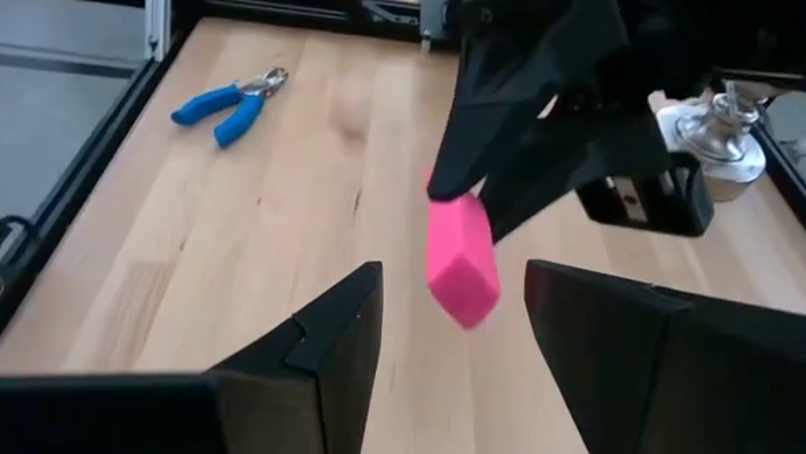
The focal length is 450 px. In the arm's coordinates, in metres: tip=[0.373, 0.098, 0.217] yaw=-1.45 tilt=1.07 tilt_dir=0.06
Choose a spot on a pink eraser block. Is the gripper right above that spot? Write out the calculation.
Pink eraser block: pixel (461, 264)
Spot straight below the gripper: (459, 285)
Offset right in the picture ≈ 0.001 m
Offset up in the picture ≈ 0.005 m
Picture right, in the arm's axes = (cos(yaw), sin(yaw)) = (cos(-1.45), sin(-1.45)) = (0.121, -0.993)
Picture up, in the arm's axes = (-sin(yaw), cos(yaw)) = (0.993, 0.121)
Move = offset right × picture right + offset up × picture up = 0.001 × (0.121, -0.993) + 0.005 × (0.993, 0.121) = (0.005, 0.000) m
New position = tip + move = (0.373, 0.098) + (0.005, 0.000) = (0.378, 0.098) m
Length of the move = √(0.005² + 0.000²) = 0.005 m
Lined up (within 0.02 m)? 0.005 < 0.02, so yes
